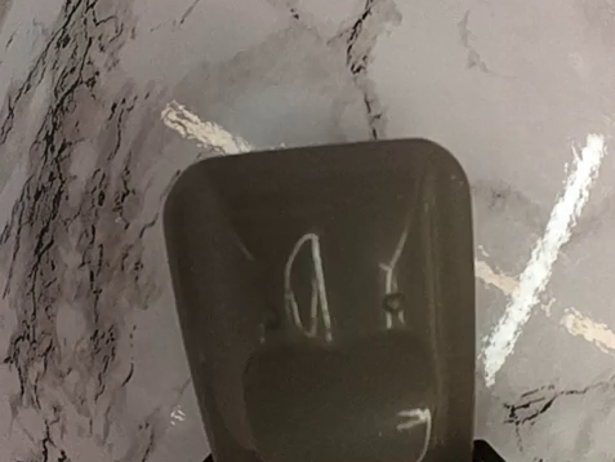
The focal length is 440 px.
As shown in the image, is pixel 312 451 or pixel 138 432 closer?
pixel 312 451

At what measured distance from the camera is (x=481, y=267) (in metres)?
0.088

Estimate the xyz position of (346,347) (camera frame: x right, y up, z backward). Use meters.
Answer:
(0.006, -0.018, -0.066)

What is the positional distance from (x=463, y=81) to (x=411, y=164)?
0.108 feet

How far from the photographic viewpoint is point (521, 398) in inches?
3.48

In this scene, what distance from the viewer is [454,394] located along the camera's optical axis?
0.069 metres

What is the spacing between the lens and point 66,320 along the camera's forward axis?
0.102 m

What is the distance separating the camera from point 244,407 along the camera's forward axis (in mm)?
67

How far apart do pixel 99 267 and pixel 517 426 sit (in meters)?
0.109

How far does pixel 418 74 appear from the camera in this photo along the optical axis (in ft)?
0.286

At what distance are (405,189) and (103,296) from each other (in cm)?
7.7

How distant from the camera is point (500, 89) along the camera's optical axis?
0.279 ft

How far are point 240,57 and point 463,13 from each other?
51mm

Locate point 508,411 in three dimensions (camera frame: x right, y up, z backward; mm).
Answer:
(47, -43, -89)

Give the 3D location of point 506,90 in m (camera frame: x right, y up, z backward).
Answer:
(0.043, 0.031, -0.085)

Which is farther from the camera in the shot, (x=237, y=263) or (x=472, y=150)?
(x=472, y=150)

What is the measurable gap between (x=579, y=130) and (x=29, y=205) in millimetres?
138

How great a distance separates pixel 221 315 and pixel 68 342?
6.4 cm

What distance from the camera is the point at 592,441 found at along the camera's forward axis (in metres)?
0.086

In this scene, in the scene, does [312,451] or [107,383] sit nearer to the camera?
[312,451]

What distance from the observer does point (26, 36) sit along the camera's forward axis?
9.9 cm
